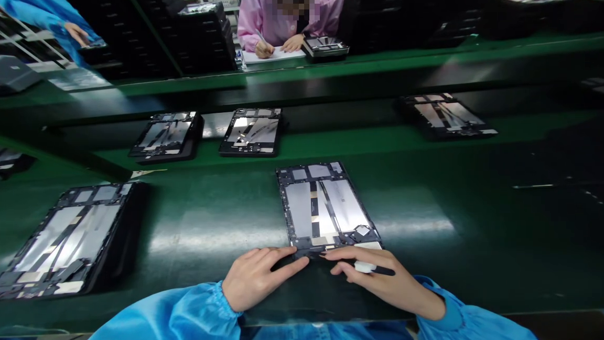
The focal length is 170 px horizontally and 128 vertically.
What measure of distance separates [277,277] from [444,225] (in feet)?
1.099

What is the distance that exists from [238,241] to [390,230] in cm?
29.0

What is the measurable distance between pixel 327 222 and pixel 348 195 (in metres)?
0.085

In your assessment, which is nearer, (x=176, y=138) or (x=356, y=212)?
(x=356, y=212)

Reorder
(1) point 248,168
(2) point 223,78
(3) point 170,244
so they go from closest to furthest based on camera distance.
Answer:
1. (3) point 170,244
2. (1) point 248,168
3. (2) point 223,78

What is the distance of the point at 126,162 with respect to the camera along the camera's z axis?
38.8 centimetres

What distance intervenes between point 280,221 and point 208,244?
0.150 meters

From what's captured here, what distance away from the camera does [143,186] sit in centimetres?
35.4

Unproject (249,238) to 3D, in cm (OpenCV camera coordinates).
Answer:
(-10.1, 17.7, 30.5)

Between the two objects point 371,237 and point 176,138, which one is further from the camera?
point 176,138

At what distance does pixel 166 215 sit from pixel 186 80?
815 millimetres

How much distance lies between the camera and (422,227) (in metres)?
0.346

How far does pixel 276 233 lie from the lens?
31.5 cm

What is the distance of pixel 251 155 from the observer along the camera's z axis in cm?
42.4

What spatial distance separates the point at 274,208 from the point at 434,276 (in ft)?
1.026

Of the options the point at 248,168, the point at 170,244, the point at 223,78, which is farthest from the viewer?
the point at 223,78

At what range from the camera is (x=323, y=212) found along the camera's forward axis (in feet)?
1.070

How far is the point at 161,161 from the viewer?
1.328 feet

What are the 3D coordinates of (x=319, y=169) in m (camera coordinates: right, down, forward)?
(0.037, 0.000, 0.388)

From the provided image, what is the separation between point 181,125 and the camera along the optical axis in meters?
0.487

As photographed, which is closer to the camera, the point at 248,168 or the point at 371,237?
the point at 371,237

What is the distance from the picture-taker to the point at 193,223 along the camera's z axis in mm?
312

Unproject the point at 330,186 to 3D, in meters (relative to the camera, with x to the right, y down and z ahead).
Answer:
(0.059, 0.048, 0.361)
